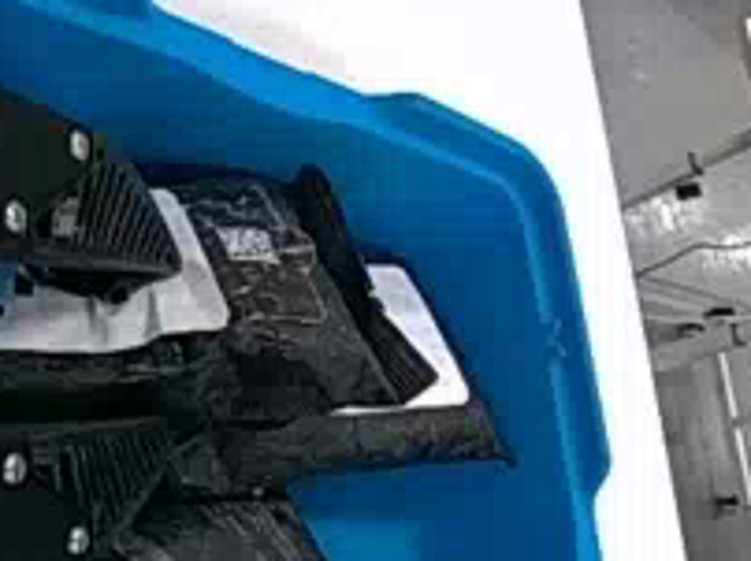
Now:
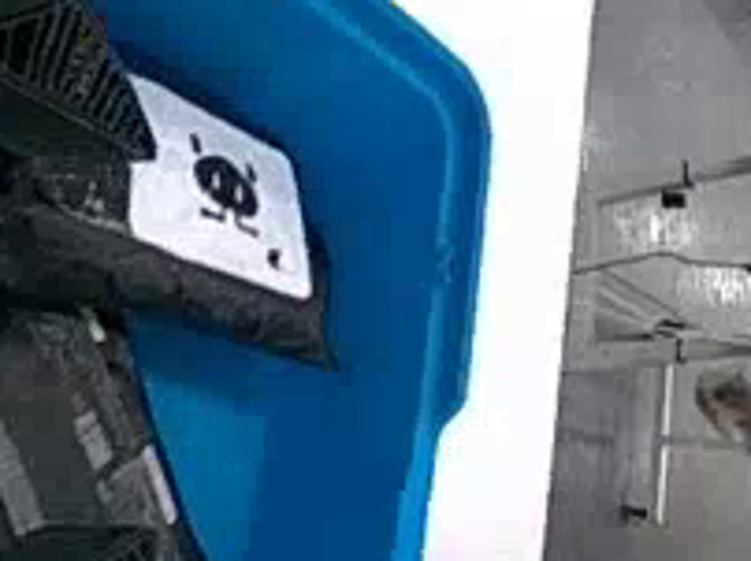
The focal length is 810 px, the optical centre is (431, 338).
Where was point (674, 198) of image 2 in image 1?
[688, 189]
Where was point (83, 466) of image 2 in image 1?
out of view
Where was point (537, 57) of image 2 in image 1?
[553, 104]
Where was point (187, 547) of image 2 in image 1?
out of view
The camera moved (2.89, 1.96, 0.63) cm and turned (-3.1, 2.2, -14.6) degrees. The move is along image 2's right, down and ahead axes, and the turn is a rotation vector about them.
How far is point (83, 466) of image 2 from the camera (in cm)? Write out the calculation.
Same point in image 1: out of view, so can't triangulate
Estimated depth ≈ 21.4 cm
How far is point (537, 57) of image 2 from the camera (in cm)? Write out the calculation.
Same point in image 1: (553, 104)
Lens distortion: small
With the camera's turn undone = (553, 104) rotated by (3.1, -2.2, 14.6) degrees = (584, 93)
Disparity in x = 584 - 537 = 47 px
Pixels from centre = 584 - 431 = 153 px
Depth = (focal length · move right - pixels from centre · move ahead) / disparity = (810 · 2.89 - 153 · 0.63) / 47 = (2340.9 - 96.39) / 47 = 2244.51 / 47 = 47.8 cm
